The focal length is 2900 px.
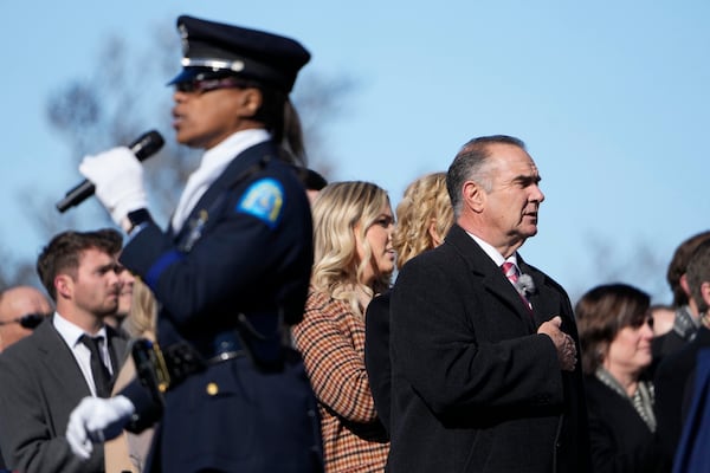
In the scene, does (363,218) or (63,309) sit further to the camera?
(63,309)

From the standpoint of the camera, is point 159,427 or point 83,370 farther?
point 83,370

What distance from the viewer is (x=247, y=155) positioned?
346 inches

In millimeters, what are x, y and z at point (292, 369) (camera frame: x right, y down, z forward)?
(-188, 404, 8800)

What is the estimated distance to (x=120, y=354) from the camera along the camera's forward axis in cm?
1524

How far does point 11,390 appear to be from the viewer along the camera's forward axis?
14.3 meters

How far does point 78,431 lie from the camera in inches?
335

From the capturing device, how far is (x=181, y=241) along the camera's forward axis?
8.71 metres

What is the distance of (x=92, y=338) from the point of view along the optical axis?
15.1 metres

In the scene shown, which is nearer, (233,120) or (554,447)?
(233,120)

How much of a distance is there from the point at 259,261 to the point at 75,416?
72cm

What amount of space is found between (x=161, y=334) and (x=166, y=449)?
1.13 ft

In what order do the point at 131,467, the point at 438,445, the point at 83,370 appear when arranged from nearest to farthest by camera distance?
1. the point at 438,445
2. the point at 131,467
3. the point at 83,370

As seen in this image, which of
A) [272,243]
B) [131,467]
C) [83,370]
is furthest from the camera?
[83,370]

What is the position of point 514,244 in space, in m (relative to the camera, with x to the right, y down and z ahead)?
(0.62, 0.03, 11.27)

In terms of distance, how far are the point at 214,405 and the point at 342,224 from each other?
426cm

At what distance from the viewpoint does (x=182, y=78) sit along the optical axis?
893 centimetres

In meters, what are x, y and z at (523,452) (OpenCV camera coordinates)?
(0.61, 0.78, 10.42)

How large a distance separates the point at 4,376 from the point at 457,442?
458cm

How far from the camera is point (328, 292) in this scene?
41.3 feet

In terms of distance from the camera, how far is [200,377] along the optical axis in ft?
28.0

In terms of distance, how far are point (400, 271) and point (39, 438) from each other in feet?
11.5

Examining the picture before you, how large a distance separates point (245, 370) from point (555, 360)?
2.23m
